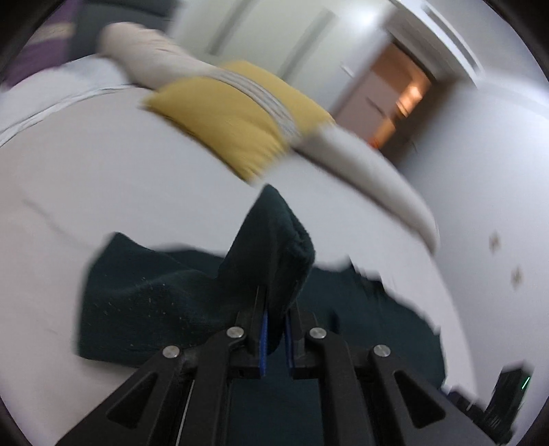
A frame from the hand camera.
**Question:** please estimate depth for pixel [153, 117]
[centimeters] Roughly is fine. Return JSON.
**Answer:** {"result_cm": 41}

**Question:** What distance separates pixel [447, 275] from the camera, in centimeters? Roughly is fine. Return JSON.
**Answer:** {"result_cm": 112}

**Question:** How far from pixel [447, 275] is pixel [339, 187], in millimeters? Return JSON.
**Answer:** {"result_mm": 1249}

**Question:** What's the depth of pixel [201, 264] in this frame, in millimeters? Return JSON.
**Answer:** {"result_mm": 230}

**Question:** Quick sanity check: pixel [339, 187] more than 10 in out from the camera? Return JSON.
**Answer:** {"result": true}

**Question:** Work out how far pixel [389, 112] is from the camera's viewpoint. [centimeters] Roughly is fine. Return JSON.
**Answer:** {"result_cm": 233}

